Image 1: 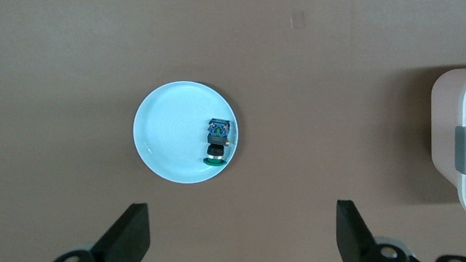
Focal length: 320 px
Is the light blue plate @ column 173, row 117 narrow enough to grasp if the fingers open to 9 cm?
No.
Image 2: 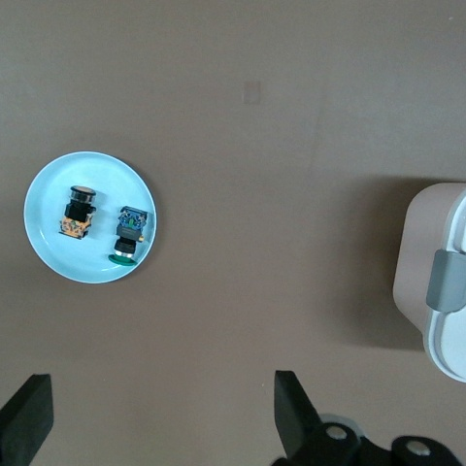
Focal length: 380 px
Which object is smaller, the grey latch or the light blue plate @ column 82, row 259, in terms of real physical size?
The grey latch.
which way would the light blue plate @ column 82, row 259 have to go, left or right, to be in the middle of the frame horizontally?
Right.
